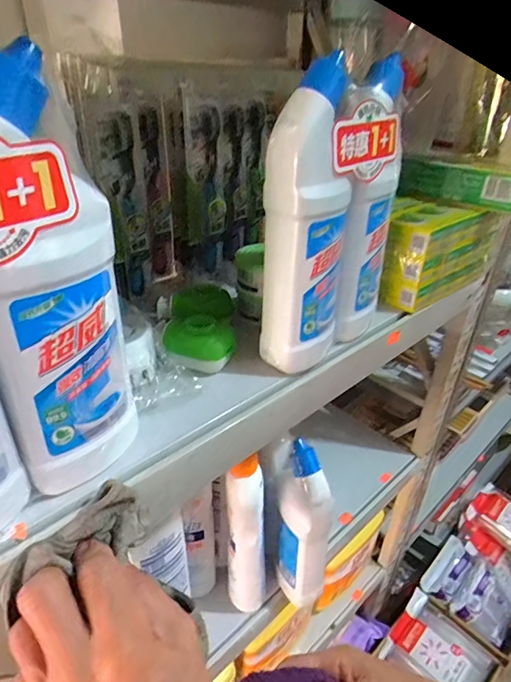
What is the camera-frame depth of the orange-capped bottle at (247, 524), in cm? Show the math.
Opposite edges: (243, 460), (247, 614)
Real size parallel to the image plane ≈ 18.5 cm
Size in pixels = √((247 − 243)² + (614 − 460)²) = 154 px
Focal length ≈ 440 px
Distance = focal length × real size ÷ size in pixels = 440 × 18.5 ÷ 154 = 52.9 cm
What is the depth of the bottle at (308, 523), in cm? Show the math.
Opposite edges: (304, 440), (300, 608)
Real size parallel to the image plane ≈ 20.6 cm
Size in pixels = √((304 − 300)² + (608 − 440)²) = 168 px
Distance = focal length × real size ÷ size in pixels = 440 × 20.6 ÷ 168 = 54.0 cm
